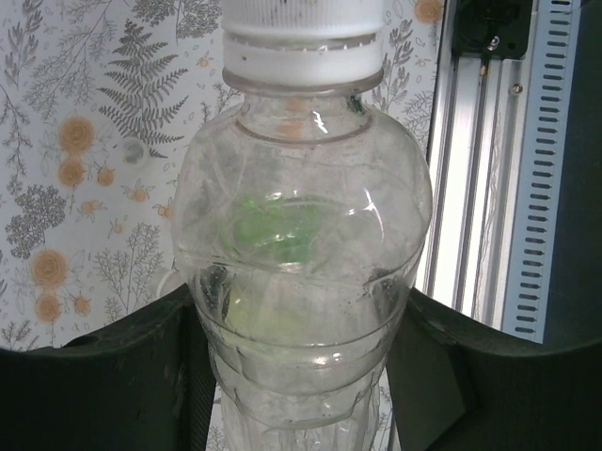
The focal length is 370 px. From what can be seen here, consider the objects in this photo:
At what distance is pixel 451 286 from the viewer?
1.195 ft

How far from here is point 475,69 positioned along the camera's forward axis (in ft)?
1.22

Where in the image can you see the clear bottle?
(301, 225)

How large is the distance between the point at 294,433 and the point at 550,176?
0.38m

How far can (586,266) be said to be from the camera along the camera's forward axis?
14.01 inches

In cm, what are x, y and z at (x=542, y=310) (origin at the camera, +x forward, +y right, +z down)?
(35.7, 24.0, 8.3)

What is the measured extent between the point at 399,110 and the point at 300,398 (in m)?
0.34

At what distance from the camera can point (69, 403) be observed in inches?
2.22

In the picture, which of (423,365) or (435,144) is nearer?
(423,365)

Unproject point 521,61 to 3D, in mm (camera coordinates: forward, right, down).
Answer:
(367, 226, -166)

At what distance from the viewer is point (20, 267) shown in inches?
15.56

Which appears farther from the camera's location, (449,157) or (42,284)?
(42,284)

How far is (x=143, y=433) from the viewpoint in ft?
0.25

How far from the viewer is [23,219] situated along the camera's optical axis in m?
0.40

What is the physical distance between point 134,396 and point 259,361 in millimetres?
27

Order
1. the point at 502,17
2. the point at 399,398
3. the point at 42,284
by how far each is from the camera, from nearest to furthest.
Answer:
the point at 399,398, the point at 502,17, the point at 42,284

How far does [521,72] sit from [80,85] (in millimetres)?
463

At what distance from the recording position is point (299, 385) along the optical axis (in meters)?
0.09
